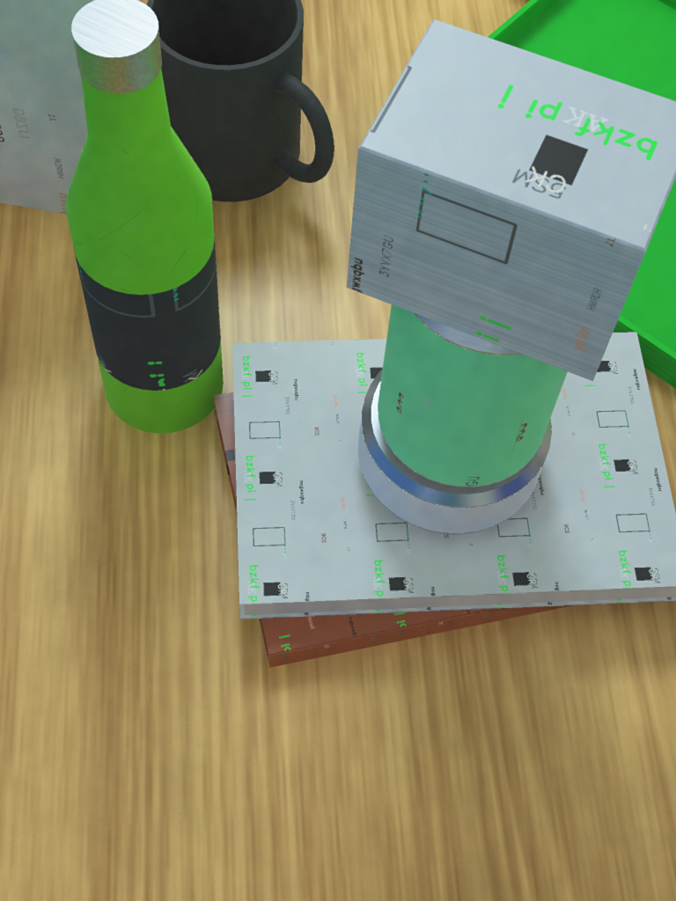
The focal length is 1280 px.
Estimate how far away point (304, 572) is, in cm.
56.3
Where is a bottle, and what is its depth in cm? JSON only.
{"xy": [142, 230], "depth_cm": 50.3}
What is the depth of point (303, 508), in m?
0.58
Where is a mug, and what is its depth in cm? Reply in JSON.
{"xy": [241, 100], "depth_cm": 64.1}
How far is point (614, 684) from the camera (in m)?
0.58
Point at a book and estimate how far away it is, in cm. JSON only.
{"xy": [396, 565], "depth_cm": 56.7}
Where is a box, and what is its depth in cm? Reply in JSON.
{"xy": [510, 196], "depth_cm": 39.0}
